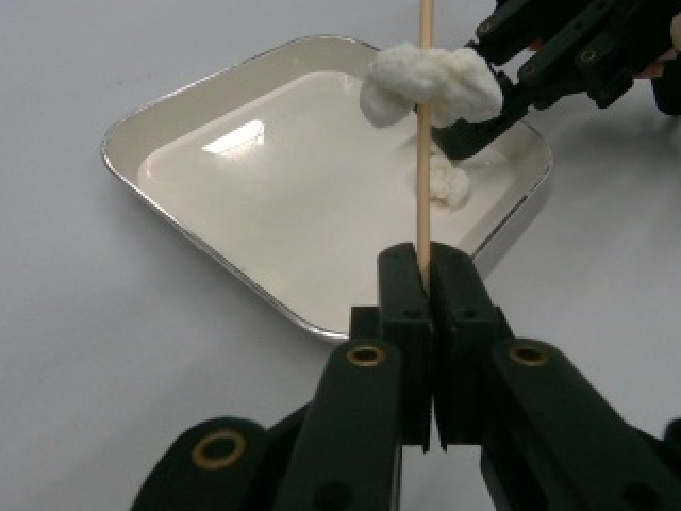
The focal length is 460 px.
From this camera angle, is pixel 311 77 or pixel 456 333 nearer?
pixel 456 333

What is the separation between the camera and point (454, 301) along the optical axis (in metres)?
0.078

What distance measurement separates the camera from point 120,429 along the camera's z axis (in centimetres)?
13.7

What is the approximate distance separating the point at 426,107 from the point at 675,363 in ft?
0.435

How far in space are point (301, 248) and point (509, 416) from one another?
0.129m

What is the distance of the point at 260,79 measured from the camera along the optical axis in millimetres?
239

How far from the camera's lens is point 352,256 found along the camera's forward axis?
0.180m

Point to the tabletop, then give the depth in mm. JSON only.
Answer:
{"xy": [39, 320], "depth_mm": 158}

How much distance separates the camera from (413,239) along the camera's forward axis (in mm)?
187

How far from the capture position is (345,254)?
0.590 feet

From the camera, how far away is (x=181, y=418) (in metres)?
0.139

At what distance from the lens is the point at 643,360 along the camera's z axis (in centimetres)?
15.8

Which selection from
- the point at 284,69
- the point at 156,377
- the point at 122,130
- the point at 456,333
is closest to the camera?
the point at 456,333

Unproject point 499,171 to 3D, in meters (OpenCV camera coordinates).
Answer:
(0.076, -0.040, 0.217)

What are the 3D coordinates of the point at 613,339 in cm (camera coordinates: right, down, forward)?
(10.1, 3.1, 16.3)

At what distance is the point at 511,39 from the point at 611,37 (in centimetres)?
5.7

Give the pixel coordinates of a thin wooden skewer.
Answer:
(424, 158)

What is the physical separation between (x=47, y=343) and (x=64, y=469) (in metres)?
0.042

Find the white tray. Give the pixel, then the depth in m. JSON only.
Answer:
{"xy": [241, 118], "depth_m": 0.231}

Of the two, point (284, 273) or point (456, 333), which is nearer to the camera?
point (456, 333)
